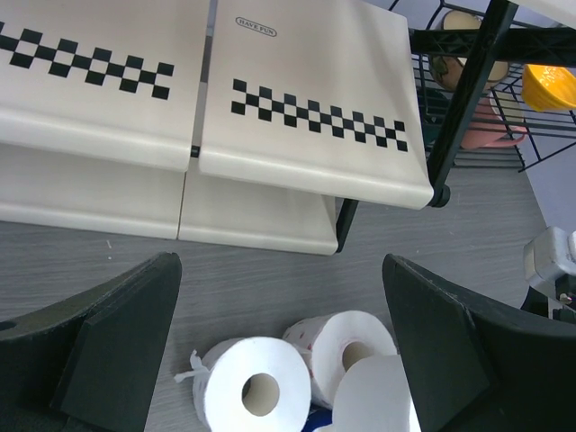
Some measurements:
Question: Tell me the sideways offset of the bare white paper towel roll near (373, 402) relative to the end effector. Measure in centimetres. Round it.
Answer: right by 7

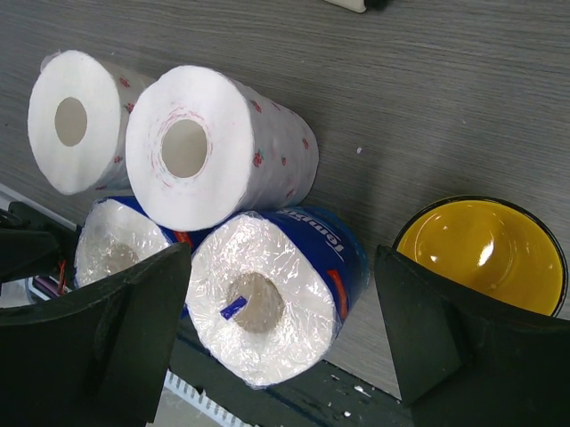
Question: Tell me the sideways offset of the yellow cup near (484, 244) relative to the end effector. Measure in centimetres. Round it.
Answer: right by 15

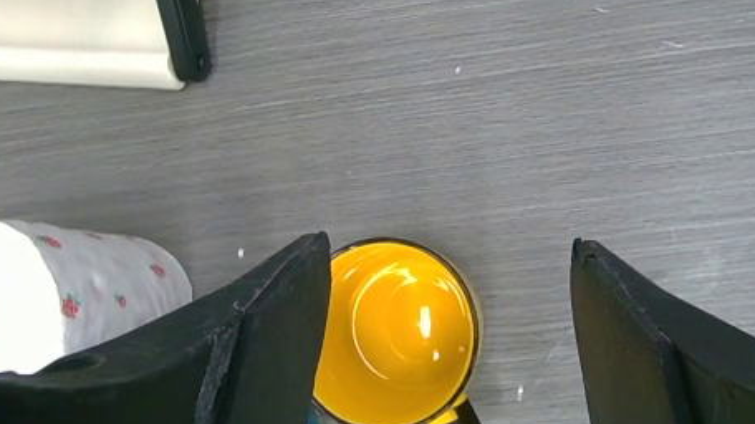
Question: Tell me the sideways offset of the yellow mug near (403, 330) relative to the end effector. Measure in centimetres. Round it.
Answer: left by 3

